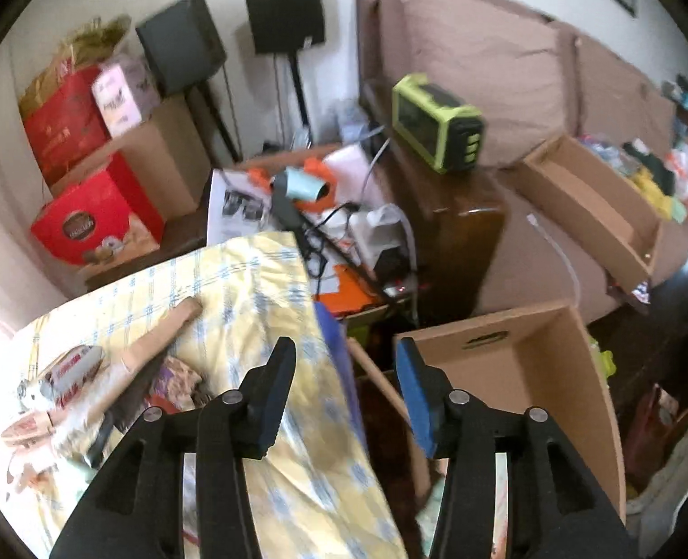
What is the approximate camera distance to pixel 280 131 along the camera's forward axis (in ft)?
2.71

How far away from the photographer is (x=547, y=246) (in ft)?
1.40

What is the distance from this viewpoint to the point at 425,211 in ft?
1.03

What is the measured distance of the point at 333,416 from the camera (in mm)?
158

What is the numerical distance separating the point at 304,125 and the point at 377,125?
263mm

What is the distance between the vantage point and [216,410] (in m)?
0.07

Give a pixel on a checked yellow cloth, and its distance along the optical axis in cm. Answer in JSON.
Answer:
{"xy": [266, 299], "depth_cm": 20.2}

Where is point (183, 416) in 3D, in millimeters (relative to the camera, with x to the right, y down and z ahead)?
(-48, 41, 65)

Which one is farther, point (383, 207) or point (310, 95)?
point (310, 95)

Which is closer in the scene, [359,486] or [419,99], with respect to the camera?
[359,486]

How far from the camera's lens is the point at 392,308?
0.44 meters

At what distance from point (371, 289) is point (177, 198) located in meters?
0.49

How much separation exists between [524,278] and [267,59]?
2.951 ft

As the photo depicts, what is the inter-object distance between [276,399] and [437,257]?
0.29 metres

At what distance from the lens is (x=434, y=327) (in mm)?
280

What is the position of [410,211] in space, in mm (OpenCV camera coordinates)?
(97, -98, 388)

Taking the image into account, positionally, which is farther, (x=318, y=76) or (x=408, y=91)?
(x=318, y=76)

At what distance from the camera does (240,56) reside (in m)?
0.60
